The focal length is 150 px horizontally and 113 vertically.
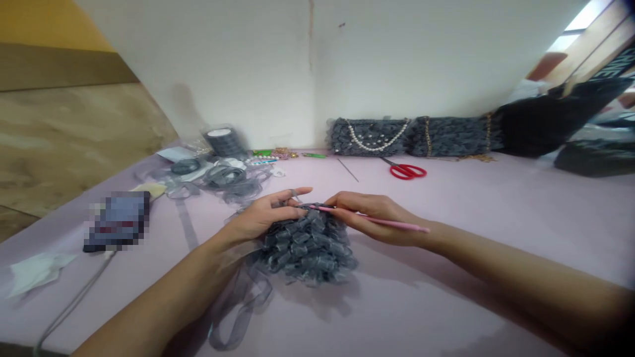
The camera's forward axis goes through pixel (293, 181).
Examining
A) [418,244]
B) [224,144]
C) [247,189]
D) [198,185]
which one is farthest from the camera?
[224,144]

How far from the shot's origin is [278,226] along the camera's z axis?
0.204 m

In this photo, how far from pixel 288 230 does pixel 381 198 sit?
120 mm

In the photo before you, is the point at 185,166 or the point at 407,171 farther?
the point at 185,166

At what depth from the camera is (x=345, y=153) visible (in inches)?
19.58

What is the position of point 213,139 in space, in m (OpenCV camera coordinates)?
(-0.241, -0.168, 0.467)

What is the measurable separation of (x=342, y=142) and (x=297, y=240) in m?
0.418

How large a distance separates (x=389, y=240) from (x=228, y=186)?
13.87 inches

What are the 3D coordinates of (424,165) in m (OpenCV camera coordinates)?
(0.370, -0.060, 0.435)

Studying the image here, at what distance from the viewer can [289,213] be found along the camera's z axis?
0.637 ft

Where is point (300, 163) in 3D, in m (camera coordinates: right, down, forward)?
(0.024, -0.079, 0.500)

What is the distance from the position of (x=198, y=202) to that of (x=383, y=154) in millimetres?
557

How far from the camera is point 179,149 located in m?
0.563

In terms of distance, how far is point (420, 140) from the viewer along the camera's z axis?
45.5cm

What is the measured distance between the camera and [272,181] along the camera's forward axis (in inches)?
16.80

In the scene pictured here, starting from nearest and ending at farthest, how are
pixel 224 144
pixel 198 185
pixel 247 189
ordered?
pixel 247 189
pixel 198 185
pixel 224 144

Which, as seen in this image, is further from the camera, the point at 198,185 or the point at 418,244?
the point at 198,185

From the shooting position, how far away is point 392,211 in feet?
0.556

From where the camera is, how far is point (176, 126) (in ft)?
1.701

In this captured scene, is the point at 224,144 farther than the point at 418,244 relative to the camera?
Yes

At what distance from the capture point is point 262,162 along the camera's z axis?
1.654 feet

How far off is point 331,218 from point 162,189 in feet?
1.524

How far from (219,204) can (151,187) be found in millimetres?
220
